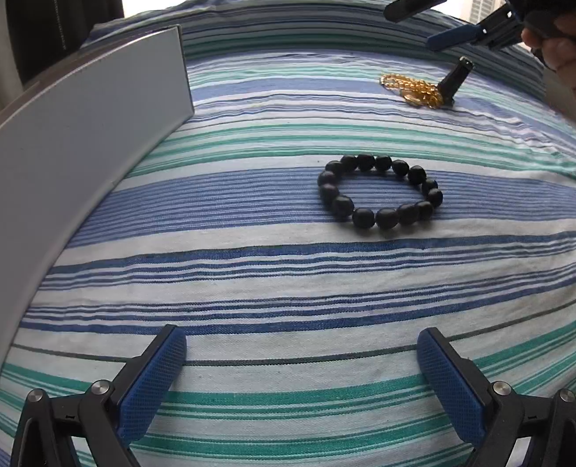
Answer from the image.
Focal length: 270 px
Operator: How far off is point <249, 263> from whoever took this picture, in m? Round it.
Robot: Close to 0.13 metres.
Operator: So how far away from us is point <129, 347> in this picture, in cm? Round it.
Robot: 10 centimetres, roughly.
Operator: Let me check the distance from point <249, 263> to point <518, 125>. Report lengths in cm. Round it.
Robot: Roughly 41 centimetres.
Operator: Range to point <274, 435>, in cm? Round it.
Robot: Approximately 8 centimetres.
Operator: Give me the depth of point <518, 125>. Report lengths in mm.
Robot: The camera is 265 millimetres from point <518, 125>.
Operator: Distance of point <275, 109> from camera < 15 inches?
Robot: Yes
